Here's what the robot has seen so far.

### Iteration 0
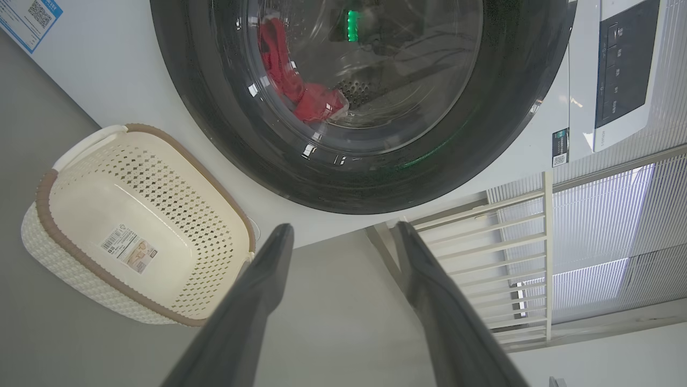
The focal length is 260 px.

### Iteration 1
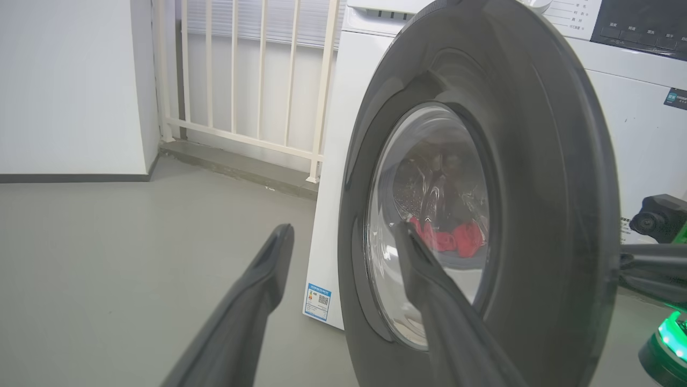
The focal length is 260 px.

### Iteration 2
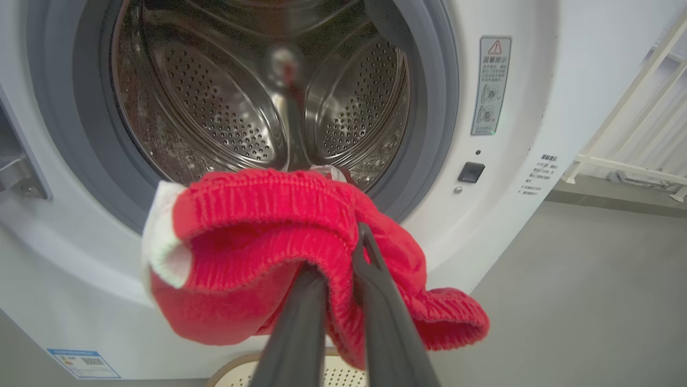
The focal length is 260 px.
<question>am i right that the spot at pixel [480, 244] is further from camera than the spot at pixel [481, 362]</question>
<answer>no</answer>
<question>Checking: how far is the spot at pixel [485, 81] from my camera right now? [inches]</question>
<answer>It's roughly 8.2 inches from the lens.</answer>
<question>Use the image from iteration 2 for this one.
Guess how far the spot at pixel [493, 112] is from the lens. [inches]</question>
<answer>About 8.8 inches from the camera.</answer>
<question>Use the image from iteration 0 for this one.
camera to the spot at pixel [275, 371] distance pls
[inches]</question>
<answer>Somewhere near 24.0 inches.</answer>
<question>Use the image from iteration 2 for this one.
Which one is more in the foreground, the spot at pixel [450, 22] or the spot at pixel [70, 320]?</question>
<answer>The spot at pixel [450, 22] is nearer the lens.</answer>
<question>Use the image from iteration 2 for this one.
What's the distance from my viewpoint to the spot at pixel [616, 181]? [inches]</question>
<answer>It's 51.9 inches away.</answer>
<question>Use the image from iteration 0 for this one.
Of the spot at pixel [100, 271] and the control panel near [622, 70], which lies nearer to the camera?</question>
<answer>The spot at pixel [100, 271] is closer to the camera.</answer>
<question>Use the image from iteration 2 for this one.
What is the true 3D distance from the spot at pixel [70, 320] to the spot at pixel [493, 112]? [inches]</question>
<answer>Roughly 20.0 inches in a straight line.</answer>
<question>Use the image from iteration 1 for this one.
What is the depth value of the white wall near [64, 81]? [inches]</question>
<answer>The camera is 45.5 inches from the white wall near [64, 81].</answer>
